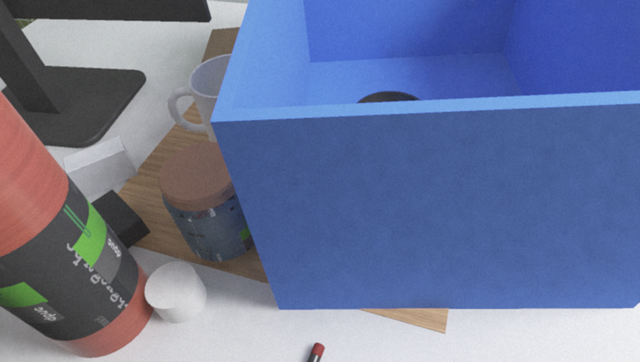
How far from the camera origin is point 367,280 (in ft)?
1.072

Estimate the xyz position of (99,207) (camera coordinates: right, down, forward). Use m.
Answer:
(-0.232, 0.028, 0.435)

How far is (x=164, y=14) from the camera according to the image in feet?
1.507

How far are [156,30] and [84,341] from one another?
58.2cm

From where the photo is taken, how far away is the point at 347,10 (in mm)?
565

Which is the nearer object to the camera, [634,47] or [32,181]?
[32,181]

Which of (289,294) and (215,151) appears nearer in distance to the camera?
(289,294)

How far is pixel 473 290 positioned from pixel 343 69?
385 millimetres

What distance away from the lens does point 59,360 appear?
35.9 centimetres

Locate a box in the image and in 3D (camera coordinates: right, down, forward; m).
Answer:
[121,219], at (-0.203, 0.039, 0.423)

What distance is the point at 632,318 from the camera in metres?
0.342

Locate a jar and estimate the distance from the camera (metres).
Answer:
[204,203], 0.342 metres

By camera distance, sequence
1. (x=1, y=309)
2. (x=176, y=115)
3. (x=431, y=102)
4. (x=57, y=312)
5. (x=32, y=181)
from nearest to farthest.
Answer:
1. (x=431, y=102)
2. (x=32, y=181)
3. (x=57, y=312)
4. (x=1, y=309)
5. (x=176, y=115)

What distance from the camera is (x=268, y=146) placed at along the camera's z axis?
220mm

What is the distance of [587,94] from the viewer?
7.81 inches

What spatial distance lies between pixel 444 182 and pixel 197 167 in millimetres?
219

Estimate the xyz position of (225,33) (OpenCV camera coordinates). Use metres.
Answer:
(-0.147, -0.229, 0.645)

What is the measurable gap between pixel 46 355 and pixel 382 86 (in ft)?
1.576

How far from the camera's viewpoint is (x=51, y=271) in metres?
0.272

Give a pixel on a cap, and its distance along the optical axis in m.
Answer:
(176,292), 0.358 m
